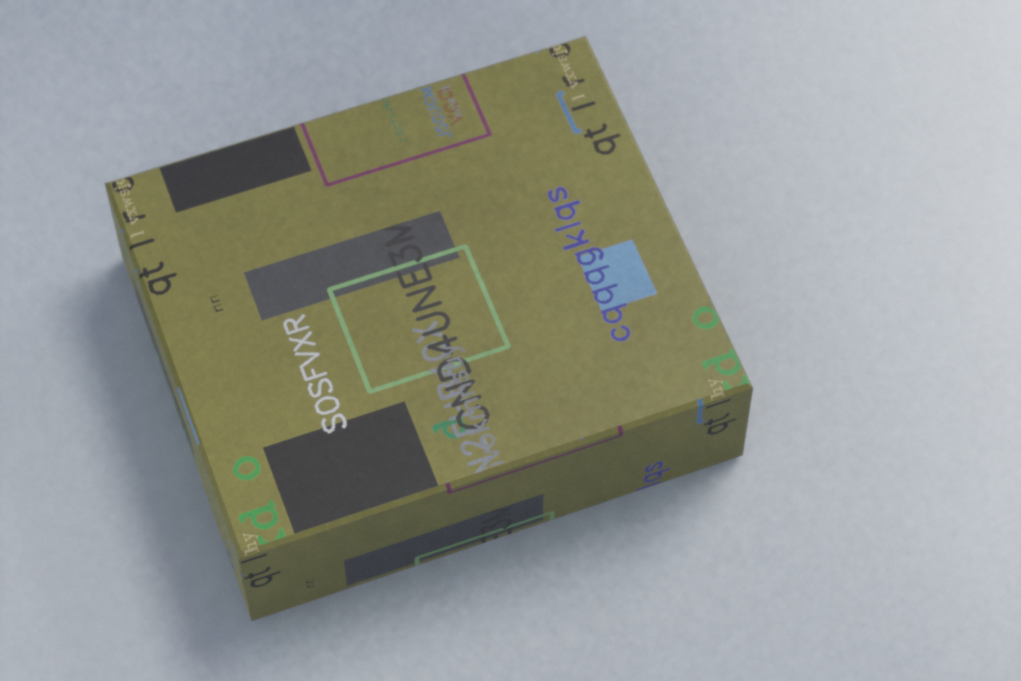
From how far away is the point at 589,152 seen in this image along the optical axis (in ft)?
1.535

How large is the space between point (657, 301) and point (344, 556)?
0.066 metres

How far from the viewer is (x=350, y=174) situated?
46.6 centimetres

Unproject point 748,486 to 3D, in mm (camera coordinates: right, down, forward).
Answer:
(40, 24, 465)

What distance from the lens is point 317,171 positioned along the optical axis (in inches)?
18.35

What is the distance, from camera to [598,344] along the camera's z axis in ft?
1.474

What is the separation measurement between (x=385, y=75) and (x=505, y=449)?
9.7 cm

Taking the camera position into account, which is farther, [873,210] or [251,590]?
[873,210]

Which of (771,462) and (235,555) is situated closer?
(235,555)

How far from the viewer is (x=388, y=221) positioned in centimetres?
46.1

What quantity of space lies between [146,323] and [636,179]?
88 mm

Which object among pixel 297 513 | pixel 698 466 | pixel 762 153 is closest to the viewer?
pixel 297 513

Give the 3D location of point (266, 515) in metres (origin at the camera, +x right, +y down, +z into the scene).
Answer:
(-0.038, 0.027, 0.434)

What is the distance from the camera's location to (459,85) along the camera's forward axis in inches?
18.69

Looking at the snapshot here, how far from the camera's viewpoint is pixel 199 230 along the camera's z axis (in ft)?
1.510

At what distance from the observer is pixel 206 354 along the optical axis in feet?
1.472
